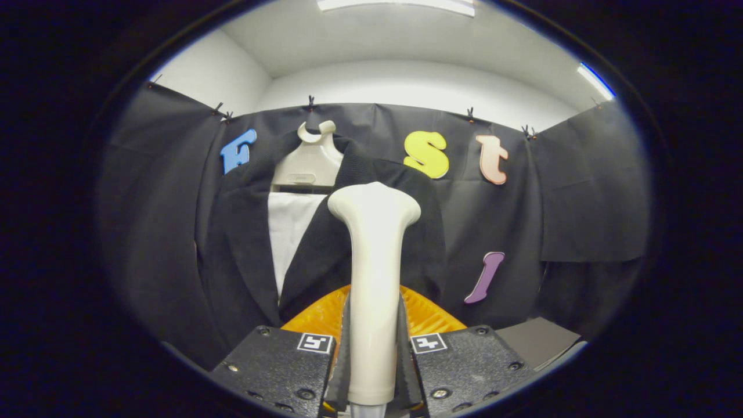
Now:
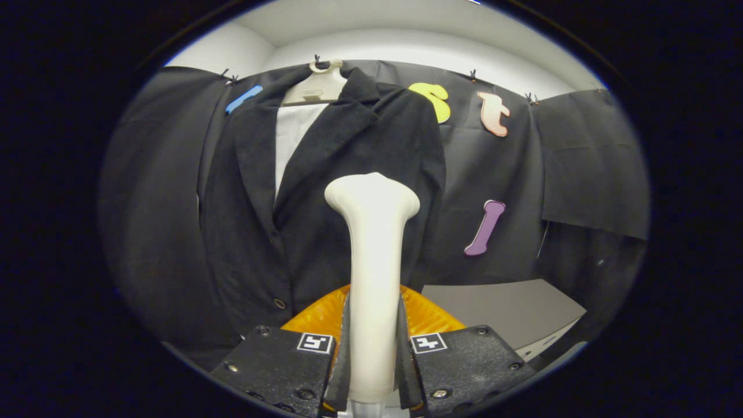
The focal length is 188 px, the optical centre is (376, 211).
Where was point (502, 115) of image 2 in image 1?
[501, 159]
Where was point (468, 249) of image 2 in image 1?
[468, 299]
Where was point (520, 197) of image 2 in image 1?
[519, 244]
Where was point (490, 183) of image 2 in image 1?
[489, 235]
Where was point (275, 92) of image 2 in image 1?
[263, 169]
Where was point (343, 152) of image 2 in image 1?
[344, 265]
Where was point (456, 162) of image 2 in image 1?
[455, 220]
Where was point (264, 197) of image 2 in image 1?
[270, 301]
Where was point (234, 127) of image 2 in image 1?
[224, 212]
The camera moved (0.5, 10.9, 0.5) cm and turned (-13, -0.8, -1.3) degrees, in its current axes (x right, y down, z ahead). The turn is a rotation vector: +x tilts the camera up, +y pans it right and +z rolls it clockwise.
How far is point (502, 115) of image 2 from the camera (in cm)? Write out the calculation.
Same point in image 1: (501, 159)
Lens distortion: too large to triangulate
Depth by eye ~ 62.4 cm
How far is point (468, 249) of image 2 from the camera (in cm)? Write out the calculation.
Same point in image 1: (468, 299)
Lens distortion: too large to triangulate
Depth by eye ~ 77.1 cm
